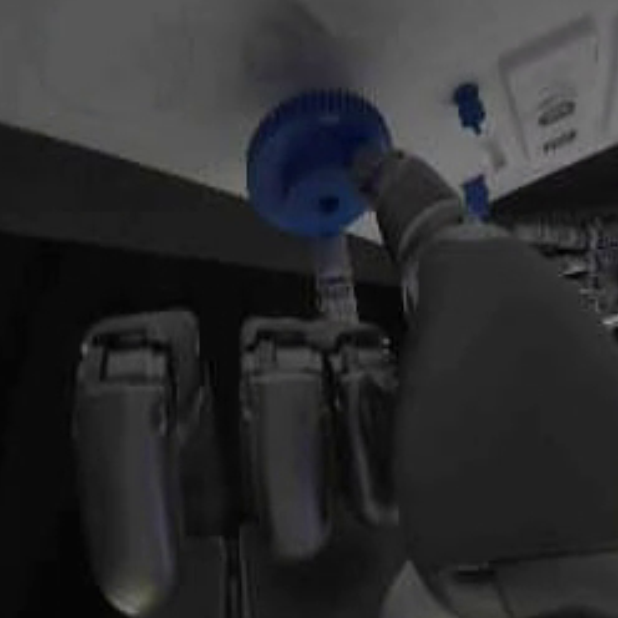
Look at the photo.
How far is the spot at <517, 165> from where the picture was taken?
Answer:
about 22.7 cm
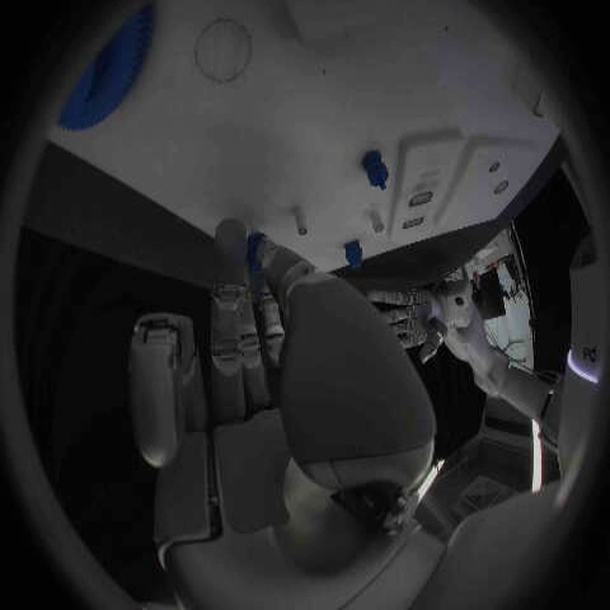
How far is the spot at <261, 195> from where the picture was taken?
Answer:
about 11.3 cm
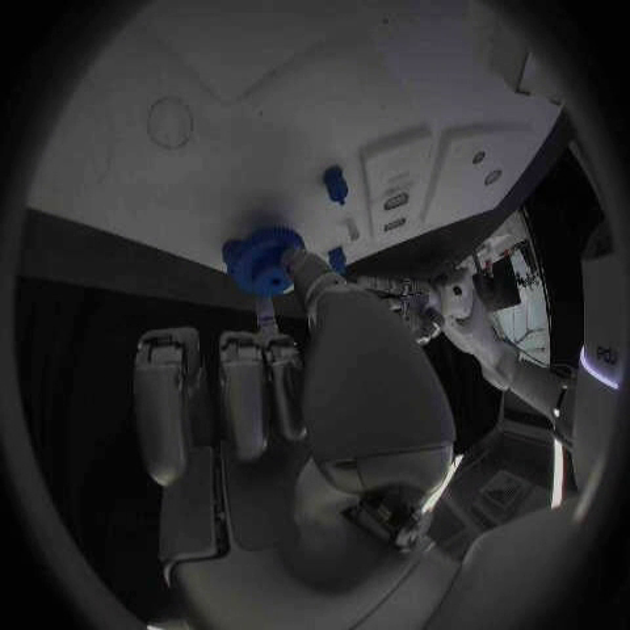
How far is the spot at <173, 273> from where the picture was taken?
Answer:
about 15.9 cm
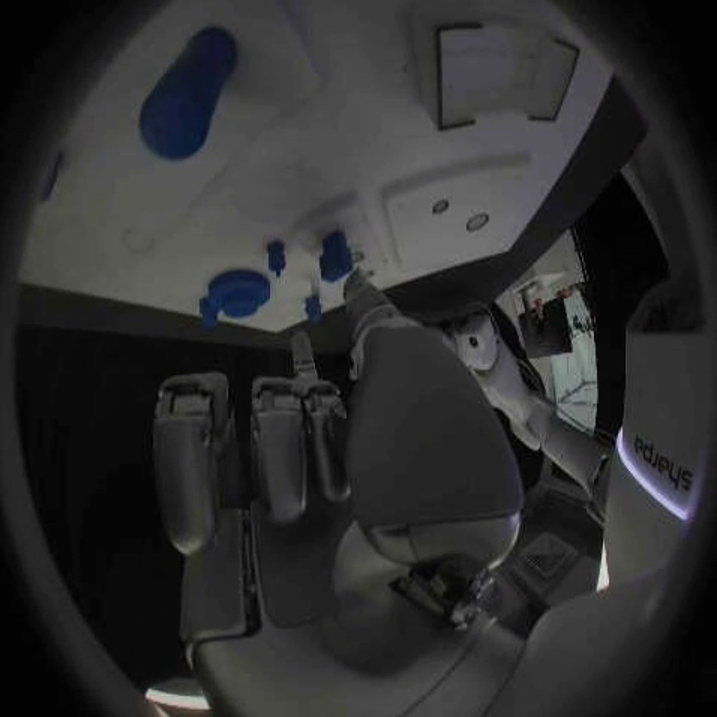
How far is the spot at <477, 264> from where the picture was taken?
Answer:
about 26.7 cm
